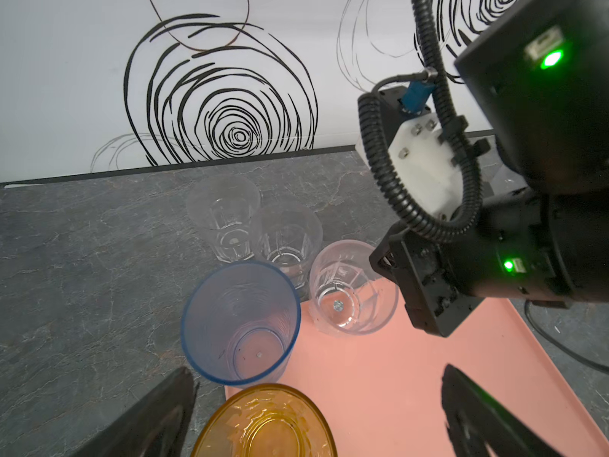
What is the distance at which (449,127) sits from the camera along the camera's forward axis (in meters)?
0.152

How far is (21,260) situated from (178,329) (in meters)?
0.233

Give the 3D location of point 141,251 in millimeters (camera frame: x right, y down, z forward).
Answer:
(-226, 30, 370)

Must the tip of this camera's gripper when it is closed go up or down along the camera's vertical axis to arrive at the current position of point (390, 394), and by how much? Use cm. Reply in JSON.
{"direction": "down", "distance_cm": 12.4}

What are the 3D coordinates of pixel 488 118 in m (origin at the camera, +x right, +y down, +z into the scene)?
(0.070, -0.039, 0.093)

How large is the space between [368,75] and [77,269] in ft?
1.729

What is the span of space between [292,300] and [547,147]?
0.167m

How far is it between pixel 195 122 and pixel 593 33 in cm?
48.9

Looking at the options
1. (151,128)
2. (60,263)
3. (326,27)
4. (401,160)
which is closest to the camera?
(401,160)

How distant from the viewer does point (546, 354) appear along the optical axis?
0.302 metres

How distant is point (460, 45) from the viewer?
0.452 meters

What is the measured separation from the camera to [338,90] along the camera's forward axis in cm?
46.9

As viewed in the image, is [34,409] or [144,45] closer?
[34,409]

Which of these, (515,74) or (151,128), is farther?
(151,128)

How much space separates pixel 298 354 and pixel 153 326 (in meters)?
0.177

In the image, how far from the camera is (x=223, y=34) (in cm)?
37.5

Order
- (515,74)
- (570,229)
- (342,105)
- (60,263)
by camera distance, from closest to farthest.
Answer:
(515,74)
(570,229)
(60,263)
(342,105)

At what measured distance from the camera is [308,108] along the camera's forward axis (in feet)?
1.590

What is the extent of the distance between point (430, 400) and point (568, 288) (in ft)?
0.779

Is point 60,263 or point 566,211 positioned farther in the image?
point 60,263

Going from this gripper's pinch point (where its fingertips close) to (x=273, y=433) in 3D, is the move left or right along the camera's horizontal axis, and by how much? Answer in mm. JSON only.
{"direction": "left", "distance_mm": 36}

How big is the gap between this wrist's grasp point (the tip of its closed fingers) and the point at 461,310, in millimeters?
113

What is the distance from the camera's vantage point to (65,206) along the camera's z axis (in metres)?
0.403

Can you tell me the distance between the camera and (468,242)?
0.140 meters

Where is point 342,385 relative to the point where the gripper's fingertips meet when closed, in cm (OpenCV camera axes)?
(4.0, 11.4, 19.3)

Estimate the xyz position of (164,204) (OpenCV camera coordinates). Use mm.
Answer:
(-219, -35, 416)

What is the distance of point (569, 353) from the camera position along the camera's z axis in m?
0.315
